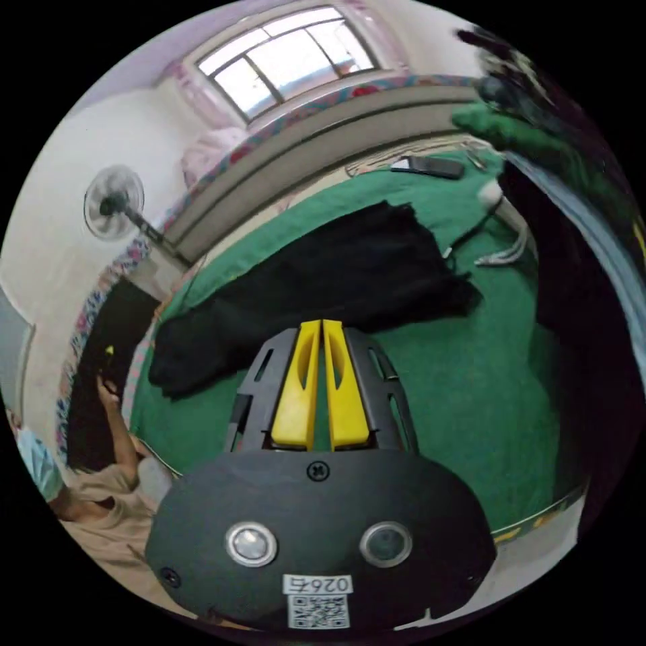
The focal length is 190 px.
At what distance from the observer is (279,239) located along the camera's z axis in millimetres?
528

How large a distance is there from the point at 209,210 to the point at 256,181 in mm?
465

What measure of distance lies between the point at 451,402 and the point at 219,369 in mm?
443

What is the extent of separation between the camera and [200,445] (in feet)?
1.077

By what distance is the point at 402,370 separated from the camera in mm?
214

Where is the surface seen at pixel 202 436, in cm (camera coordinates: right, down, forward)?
(-28.0, 24.8, 33.8)

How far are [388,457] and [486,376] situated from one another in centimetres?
20.2

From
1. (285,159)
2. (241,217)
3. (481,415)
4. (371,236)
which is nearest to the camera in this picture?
(481,415)

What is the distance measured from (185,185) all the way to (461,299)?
3044 mm

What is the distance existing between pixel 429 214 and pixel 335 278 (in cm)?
23.6

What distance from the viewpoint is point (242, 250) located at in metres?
0.617

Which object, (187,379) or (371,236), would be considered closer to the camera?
(371,236)

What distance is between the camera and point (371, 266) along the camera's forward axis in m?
0.289

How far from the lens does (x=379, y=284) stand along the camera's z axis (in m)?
0.272

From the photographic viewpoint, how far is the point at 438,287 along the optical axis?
0.215 metres

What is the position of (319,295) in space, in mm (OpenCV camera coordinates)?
(-7, -58, 326)

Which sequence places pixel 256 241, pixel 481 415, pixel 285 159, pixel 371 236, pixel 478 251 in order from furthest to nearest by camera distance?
pixel 285 159
pixel 256 241
pixel 371 236
pixel 478 251
pixel 481 415

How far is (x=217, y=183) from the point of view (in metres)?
1.004

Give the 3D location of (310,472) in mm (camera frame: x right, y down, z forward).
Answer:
(-4, 41, 45)

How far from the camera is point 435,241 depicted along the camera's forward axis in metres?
0.259

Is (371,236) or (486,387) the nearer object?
(486,387)

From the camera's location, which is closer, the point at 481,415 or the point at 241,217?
the point at 481,415

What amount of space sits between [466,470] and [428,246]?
1.006 feet
